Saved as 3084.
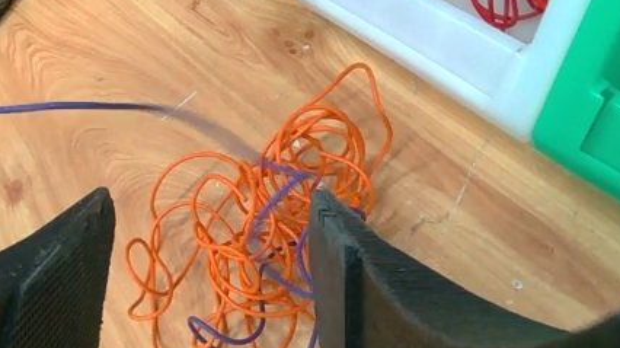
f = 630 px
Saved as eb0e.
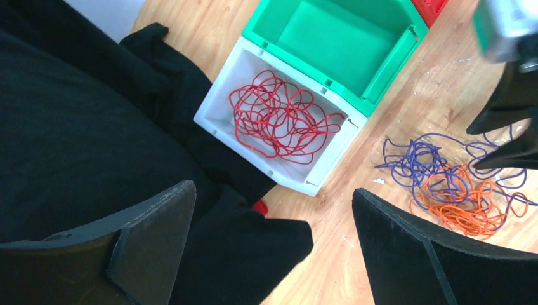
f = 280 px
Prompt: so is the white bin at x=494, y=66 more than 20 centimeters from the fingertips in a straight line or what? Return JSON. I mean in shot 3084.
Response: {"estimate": false}

